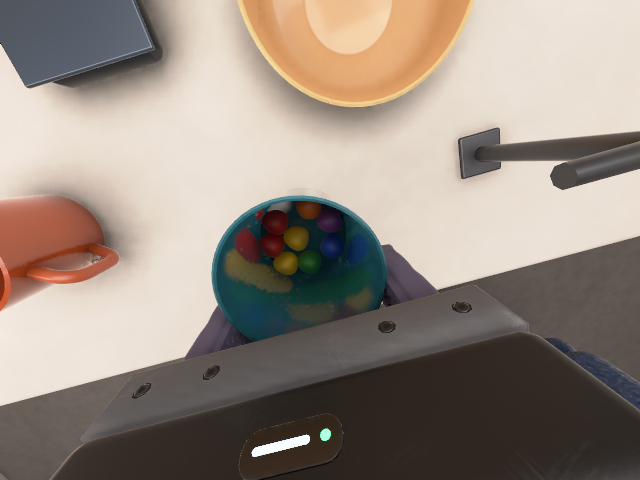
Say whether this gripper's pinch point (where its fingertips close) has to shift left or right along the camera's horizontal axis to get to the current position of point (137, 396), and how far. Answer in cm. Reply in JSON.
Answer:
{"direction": "left", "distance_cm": 4.4}

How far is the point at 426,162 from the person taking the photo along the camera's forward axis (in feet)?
0.858

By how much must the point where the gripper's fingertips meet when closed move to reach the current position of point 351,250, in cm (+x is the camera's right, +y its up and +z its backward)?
(2.7, 0.9, 2.6)

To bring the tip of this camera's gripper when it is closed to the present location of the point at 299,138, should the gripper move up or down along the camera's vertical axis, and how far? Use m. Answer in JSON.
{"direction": "up", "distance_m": 0.121}

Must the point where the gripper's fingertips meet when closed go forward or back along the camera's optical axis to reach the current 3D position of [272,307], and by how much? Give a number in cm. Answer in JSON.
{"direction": "back", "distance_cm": 4.7}

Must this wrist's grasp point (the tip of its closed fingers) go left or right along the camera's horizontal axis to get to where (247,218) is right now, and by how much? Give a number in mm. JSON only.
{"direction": "left", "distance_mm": 25}

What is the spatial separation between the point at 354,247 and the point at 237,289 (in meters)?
0.074

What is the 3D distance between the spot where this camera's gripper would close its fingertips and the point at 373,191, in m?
0.127

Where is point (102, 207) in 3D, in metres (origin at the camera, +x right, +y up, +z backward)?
(-0.234, 0.035, -0.258)

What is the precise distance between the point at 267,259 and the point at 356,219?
96mm

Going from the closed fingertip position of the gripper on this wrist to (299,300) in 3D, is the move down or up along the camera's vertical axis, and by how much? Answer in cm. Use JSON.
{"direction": "down", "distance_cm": 2.3}

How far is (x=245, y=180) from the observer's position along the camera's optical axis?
0.844 feet

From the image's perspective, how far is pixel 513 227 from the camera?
0.290 metres

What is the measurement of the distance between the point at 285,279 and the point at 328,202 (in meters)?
0.092

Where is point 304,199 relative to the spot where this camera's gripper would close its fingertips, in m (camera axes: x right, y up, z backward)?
(0.000, 0.031, 0.092)

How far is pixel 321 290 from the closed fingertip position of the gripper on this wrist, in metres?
0.032

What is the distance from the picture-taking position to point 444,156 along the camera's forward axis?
261 millimetres

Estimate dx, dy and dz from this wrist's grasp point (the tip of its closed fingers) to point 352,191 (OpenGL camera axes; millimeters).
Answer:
(42, 70, -82)

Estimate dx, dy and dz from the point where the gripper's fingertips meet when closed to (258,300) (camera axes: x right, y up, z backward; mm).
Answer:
(-29, -18, 51)

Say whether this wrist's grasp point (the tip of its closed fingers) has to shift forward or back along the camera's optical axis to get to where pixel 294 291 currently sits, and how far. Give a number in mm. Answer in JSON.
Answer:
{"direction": "back", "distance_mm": 25}
